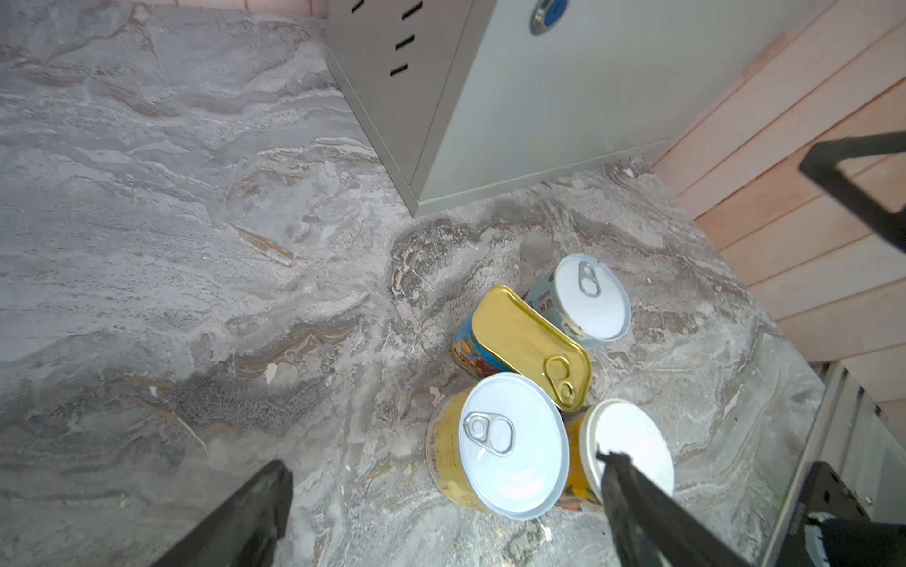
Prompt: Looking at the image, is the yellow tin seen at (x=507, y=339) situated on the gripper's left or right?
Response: Right

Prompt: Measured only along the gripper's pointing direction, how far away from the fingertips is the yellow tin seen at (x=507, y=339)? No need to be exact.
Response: 13 cm

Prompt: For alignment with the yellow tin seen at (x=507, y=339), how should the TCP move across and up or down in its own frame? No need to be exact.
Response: Right by 5 cm, down by 5 cm

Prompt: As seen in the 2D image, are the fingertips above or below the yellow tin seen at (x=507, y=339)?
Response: Below

